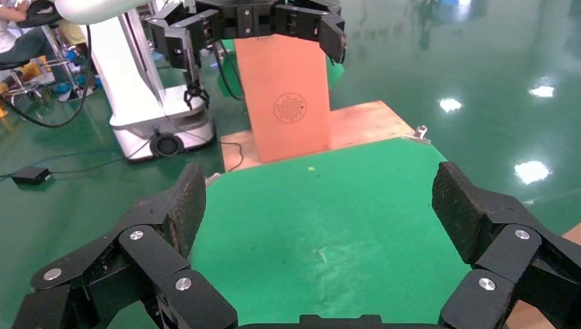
Please tell me the depth of the point at (48,162) as seen from the camera. In cm, please. 228
From the camera, how far is the point at (382,115)? In cm, please. 202
how far away is the point at (55,155) from the camera in this shot
In cm, please. 233
Of the two, the point at (203,153) and the point at (221,103), which one is farther back? point at (221,103)
